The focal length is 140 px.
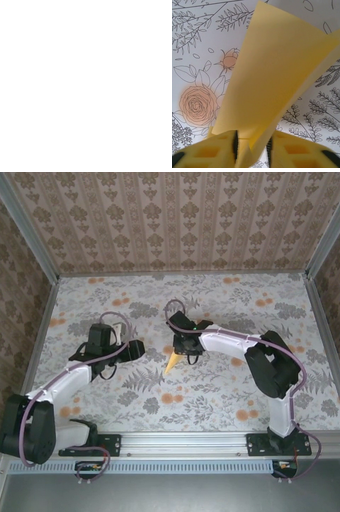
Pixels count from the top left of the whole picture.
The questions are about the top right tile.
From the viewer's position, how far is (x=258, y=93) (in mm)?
114

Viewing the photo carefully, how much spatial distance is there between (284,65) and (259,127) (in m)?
0.056

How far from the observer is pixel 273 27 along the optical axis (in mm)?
110

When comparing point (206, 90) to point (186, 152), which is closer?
point (186, 152)

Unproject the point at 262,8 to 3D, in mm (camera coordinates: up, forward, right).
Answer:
(63, 114, 5)

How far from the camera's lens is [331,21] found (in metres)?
0.109

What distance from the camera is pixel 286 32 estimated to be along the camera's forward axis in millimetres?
109

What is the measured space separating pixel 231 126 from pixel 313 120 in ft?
0.231

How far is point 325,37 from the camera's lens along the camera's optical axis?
0.108 meters

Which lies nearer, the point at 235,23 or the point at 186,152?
the point at 186,152

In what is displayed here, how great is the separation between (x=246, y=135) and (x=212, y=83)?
0.185ft

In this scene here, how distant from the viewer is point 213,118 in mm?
129

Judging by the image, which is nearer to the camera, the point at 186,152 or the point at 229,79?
the point at 186,152

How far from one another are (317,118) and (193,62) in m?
0.122

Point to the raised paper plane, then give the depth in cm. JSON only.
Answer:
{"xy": [277, 77], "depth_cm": 11.1}

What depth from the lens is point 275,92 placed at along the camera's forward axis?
0.112 m

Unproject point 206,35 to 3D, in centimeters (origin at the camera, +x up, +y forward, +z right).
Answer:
(4.4, 12.3, -4.5)

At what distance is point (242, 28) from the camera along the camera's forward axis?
118 mm
